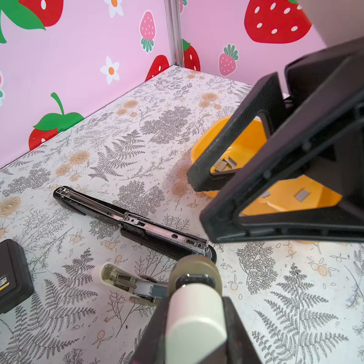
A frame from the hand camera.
**Question:** Give me the range from the camera to the surface at x=159, y=266. (Unit: cm)
**Answer:** 28.8 centimetres

**Question:** depth of the surface at x=230, y=33
(Unit: cm)
**Answer:** 62.2 centimetres

**Question:** The surface at x=263, y=169 and the surface at x=15, y=325: distance (cm)?
**Answer:** 34.9 centimetres

**Question:** Does the camera see the surface at x=182, y=234 from a shorter distance than the surface at x=228, y=105?
**Answer:** yes

**Question:** Less than 20 centimetres from the camera: is that where the surface at x=15, y=325 is?
**Answer:** no

